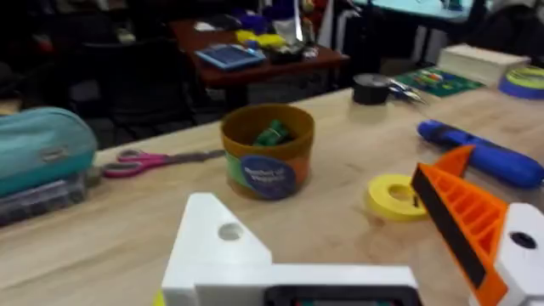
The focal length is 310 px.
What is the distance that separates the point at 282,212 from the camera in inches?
16.87

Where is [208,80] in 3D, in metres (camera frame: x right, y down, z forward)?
(-0.251, -0.311, 1.272)

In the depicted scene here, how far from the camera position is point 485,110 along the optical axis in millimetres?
681

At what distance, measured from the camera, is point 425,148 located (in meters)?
0.555

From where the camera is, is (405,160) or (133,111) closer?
(405,160)

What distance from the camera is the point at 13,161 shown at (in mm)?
418

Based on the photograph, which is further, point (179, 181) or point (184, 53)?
point (184, 53)

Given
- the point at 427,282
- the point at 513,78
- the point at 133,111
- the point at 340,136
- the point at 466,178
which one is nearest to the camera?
the point at 427,282

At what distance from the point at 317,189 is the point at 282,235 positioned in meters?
0.107

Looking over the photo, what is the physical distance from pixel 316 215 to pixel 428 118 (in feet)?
1.294

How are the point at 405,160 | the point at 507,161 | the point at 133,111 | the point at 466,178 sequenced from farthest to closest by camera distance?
1. the point at 133,111
2. the point at 405,160
3. the point at 466,178
4. the point at 507,161

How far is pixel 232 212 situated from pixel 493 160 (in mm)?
394

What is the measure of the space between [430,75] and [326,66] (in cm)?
63.5

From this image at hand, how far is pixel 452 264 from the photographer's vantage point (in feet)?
1.138

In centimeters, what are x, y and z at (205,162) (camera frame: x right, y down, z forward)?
(-11.3, 1.2, 54.3)

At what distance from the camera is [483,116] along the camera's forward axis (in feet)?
2.143

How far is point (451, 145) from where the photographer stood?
522 mm

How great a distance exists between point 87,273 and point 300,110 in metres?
0.352

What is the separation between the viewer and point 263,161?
1.305ft

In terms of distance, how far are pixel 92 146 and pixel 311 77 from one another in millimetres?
3374

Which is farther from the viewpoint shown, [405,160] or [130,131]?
[130,131]

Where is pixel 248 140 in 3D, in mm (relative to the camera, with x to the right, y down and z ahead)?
(-35, -25, 509)

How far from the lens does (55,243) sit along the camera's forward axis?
0.395 meters
